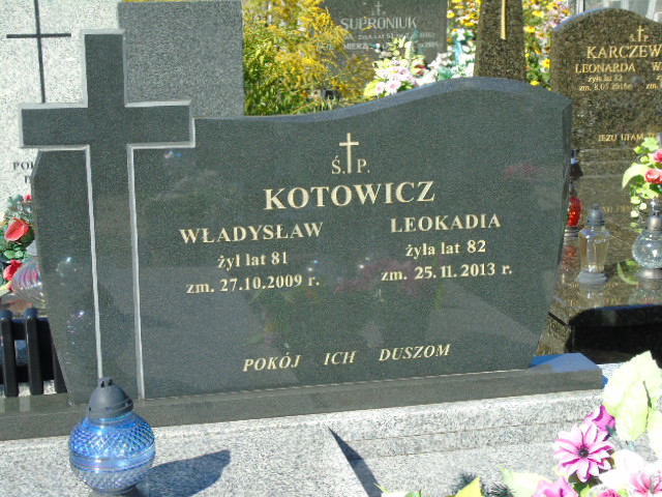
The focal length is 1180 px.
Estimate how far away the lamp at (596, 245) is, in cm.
362.0
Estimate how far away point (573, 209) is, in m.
4.17
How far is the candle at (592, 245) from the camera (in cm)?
362.0
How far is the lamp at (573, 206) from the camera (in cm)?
420.0
